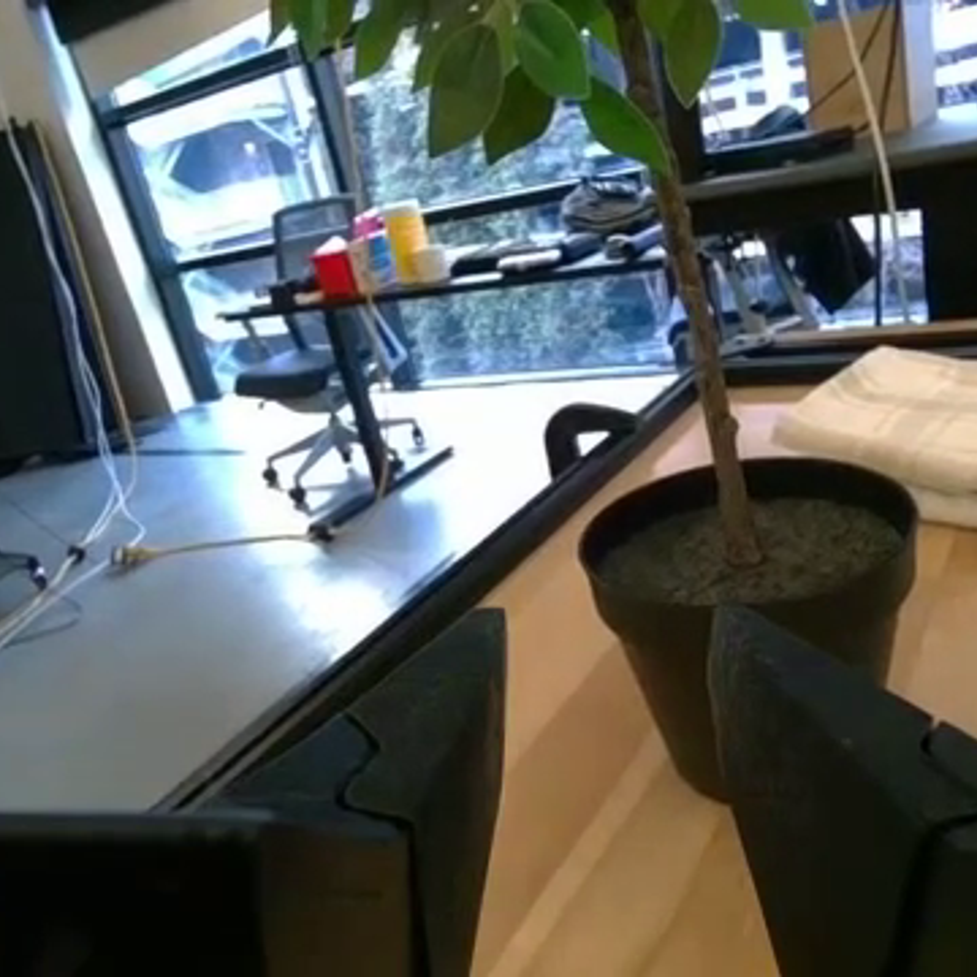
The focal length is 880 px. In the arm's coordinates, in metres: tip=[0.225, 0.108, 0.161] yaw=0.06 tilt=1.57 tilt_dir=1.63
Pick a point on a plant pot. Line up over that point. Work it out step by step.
Plant pot: pixel (744, 582)
Spot straight below the gripper: below the picture
Error right in the picture ~ 0.047 m
Error up in the picture ~ 0.188 m
Picture right, in the arm's axes = (cos(yaw), sin(yaw)) = (cos(0.06), sin(0.06)) = (0.998, 0.060)
Picture up, in the arm's axes = (-sin(yaw), cos(yaw)) = (-0.060, 0.998)
Move = error right * picture right + error up * picture up = 0.047 * (0.998, 0.060) + 0.188 * (-0.060, 0.998) = (0.036, 0.190) m
Goal = tip + move = (0.225, 0.108) + (0.036, 0.190) = (0.261, 0.298) m
Distance to move = sqrt(0.036**2 + 0.190**2) = 0.193 m
Lined up to begin with (within 0.02 m)? 0.193 >= 0.02, so no
